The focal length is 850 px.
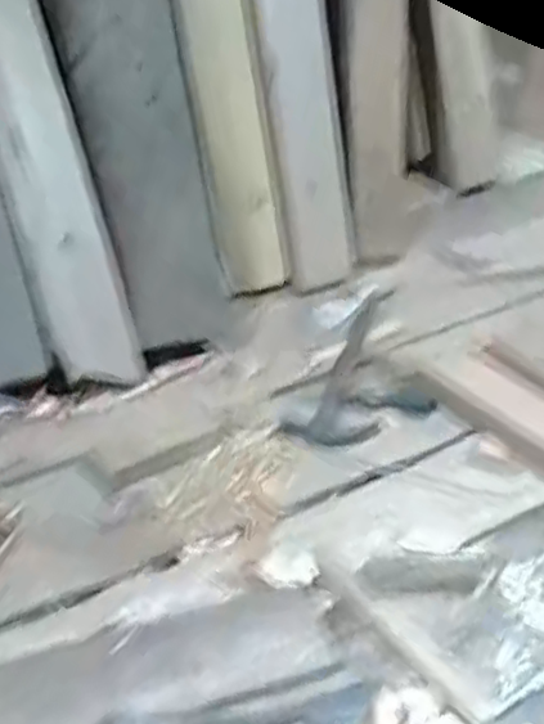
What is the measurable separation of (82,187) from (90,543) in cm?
44.0

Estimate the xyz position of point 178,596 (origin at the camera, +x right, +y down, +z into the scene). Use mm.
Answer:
(-96, 238, 858)

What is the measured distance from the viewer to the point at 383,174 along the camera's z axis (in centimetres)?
135.4

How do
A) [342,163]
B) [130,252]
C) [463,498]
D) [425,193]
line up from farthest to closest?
[425,193], [342,163], [130,252], [463,498]

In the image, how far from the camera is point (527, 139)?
1.68 metres

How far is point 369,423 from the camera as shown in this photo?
107.5cm

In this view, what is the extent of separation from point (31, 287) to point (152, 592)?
0.39m

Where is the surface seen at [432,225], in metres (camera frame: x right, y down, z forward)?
(0.284, -0.240, 1.518)

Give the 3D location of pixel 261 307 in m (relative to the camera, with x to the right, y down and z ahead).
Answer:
(-0.015, -0.079, 1.263)

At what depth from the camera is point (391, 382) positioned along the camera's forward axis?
112.2cm

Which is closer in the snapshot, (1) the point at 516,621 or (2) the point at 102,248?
(1) the point at 516,621

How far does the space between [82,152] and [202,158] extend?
17.7cm

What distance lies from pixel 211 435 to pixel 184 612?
0.26m

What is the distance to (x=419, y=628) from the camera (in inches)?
33.08

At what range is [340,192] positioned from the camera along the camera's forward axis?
1.29 meters

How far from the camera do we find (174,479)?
1.00 meters

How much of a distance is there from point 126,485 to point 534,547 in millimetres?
468

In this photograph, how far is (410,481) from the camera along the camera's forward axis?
1016mm

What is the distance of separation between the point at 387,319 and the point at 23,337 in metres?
0.50

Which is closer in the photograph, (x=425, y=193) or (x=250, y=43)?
(x=250, y=43)

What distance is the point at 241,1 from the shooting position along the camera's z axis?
3.852 ft

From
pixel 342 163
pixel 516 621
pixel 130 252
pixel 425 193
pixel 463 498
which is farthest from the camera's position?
pixel 425 193

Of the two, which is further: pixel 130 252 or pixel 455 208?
pixel 455 208
